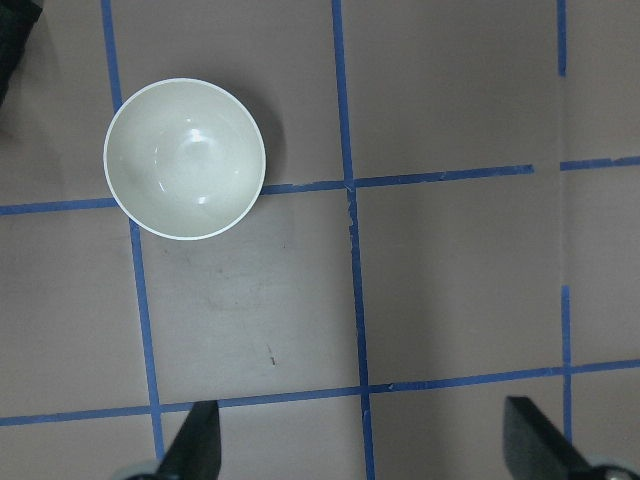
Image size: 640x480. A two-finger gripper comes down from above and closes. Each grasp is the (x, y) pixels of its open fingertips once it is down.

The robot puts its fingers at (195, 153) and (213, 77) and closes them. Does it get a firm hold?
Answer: Yes

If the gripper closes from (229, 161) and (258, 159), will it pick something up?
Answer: No

